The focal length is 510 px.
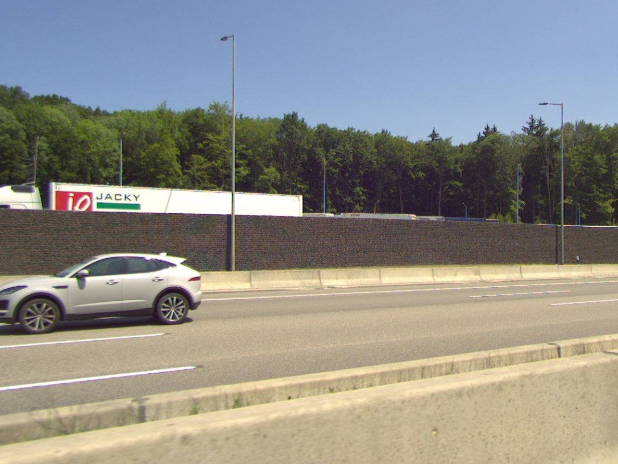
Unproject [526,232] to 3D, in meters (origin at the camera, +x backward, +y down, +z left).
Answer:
(-36.87, 0.00, -16.17)

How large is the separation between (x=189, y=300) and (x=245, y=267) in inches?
65.3

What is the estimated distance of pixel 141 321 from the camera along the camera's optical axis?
40.1ft

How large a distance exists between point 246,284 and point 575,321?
25.6ft

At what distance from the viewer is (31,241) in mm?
23388

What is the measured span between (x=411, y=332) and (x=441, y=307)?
4636 mm

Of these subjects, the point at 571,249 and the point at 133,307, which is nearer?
the point at 133,307

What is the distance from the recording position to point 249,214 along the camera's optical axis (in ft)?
90.6

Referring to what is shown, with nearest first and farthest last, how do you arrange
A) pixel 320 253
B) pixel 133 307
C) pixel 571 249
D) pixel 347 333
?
1. pixel 347 333
2. pixel 133 307
3. pixel 320 253
4. pixel 571 249

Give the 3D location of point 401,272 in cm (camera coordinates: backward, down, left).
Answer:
(-2724, 210, -499)

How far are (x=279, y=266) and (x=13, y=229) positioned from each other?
39.9ft

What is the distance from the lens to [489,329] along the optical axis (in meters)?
10.2

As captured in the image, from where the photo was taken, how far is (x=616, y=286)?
21.4 meters

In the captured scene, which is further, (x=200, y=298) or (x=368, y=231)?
(x=368, y=231)

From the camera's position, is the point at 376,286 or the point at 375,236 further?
the point at 375,236

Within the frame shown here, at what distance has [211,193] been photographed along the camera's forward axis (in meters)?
30.0

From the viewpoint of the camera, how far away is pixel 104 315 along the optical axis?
11765 mm

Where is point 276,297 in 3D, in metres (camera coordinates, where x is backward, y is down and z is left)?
(-17.87, 2.17, 1.10)

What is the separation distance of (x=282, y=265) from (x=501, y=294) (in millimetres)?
13313

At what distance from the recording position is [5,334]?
10.6m

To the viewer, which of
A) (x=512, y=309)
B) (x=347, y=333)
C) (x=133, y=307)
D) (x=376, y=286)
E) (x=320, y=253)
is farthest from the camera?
(x=320, y=253)

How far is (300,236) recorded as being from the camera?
94.8ft

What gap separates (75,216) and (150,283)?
13.9m
